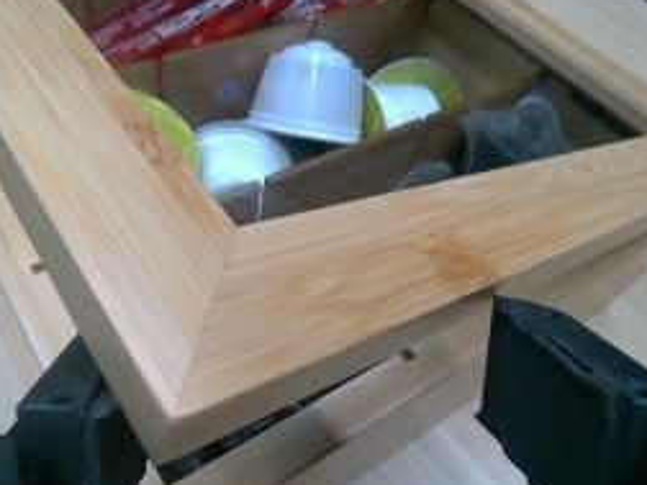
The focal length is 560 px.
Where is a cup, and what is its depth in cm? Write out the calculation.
Location: (306, 103)
Edge pixels: (260, 79), (361, 99)
Size in pixels = sqrt((361 - 260)^2 + (99 - 79)^2) = 103 px
Real size ≈ 4.0 cm
Depth = focal length * real size / size in pixels = 560 * 4.0 / 103 = 21.7 cm
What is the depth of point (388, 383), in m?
0.138
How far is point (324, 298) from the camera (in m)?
0.082
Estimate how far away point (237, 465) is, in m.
0.122
